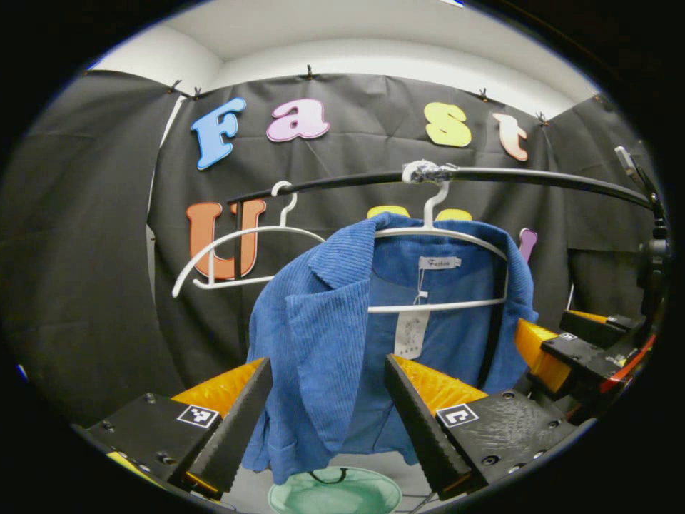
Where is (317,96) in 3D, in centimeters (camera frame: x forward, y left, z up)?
(62.7, 7.8, 66.4)

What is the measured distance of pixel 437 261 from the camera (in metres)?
0.237

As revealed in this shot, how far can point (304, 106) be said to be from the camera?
62.3 cm

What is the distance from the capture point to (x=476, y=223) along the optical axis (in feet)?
0.733

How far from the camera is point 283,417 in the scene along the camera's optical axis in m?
0.197

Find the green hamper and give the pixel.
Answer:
[333,494]

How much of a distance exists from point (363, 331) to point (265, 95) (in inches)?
36.77

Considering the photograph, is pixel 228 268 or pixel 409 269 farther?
pixel 228 268

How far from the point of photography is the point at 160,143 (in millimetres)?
577

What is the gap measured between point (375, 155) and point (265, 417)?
2.512 ft

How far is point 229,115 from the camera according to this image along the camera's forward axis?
2.008 feet

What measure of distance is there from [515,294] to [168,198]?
0.984 metres

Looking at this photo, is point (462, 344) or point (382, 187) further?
point (382, 187)

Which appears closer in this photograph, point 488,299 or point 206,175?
point 488,299

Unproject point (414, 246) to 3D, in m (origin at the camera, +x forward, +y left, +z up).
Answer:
(0.234, -0.076, 0.013)

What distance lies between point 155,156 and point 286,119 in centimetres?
52.0

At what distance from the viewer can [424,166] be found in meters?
0.226

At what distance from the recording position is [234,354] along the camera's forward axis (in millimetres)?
745

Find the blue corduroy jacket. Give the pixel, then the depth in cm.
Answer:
[333, 335], 18.4 cm
